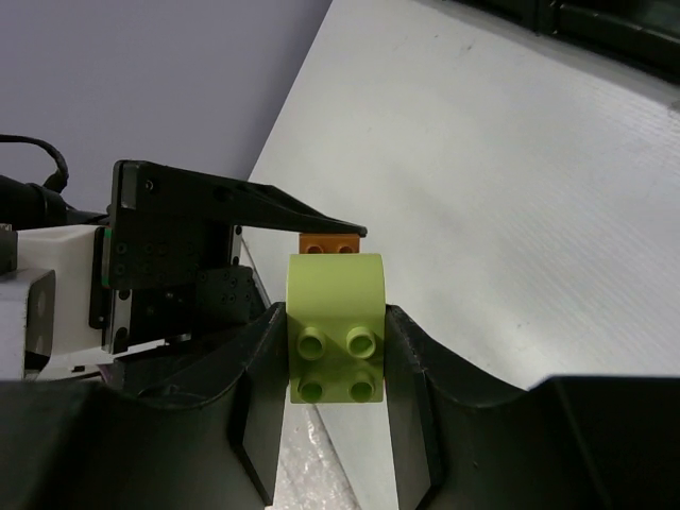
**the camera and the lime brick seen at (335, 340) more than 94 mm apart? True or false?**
true

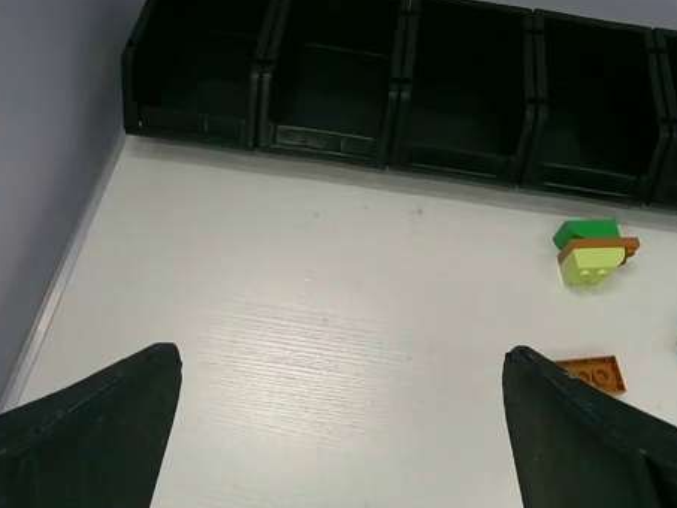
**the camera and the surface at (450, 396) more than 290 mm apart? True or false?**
true

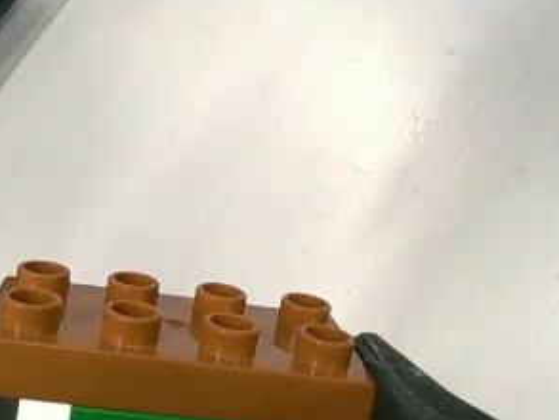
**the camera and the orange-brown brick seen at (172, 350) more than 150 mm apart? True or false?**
false

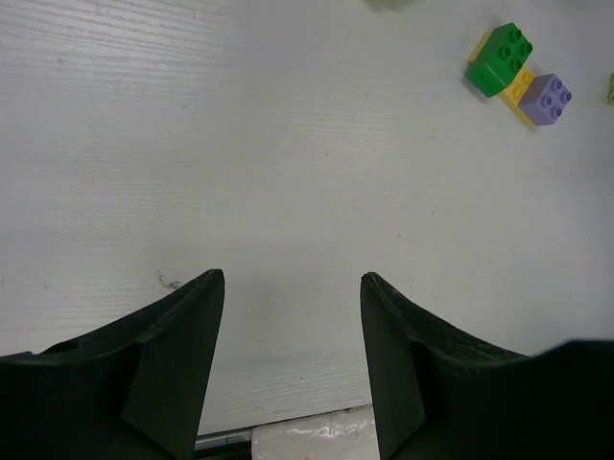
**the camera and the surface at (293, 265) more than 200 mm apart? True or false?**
true

